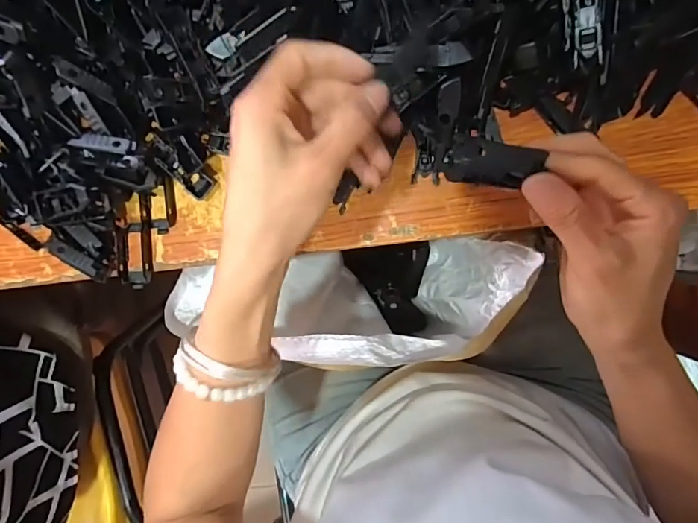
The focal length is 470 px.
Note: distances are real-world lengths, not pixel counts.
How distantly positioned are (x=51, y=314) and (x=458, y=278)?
445mm

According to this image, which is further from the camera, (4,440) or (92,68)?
(4,440)

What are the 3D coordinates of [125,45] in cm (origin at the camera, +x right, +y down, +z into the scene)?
(-15.2, -14.7, 31.8)

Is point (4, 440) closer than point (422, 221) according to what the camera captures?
No

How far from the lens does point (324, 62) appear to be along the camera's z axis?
23.4 cm

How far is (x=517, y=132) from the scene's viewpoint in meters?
0.352

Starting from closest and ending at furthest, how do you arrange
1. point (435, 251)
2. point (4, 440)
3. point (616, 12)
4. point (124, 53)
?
point (616, 12) < point (124, 53) < point (4, 440) < point (435, 251)

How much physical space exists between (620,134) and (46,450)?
23.67 inches

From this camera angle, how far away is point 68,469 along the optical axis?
1.655 feet

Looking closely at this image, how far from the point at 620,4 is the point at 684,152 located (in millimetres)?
127

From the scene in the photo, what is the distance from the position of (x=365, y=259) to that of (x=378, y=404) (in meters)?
0.225

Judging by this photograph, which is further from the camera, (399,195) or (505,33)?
(399,195)

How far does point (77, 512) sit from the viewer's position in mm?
578

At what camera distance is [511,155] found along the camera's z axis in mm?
226

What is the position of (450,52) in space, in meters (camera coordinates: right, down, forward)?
(0.061, -0.126, 0.282)

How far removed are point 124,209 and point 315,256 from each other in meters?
0.201

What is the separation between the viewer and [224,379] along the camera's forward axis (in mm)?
272

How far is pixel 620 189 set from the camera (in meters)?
0.223

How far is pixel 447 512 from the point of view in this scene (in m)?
0.225

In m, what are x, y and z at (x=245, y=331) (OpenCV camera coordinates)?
(-0.056, 0.038, 0.255)

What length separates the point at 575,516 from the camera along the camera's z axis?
8.21 inches

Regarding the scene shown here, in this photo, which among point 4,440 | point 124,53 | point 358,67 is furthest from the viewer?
point 4,440
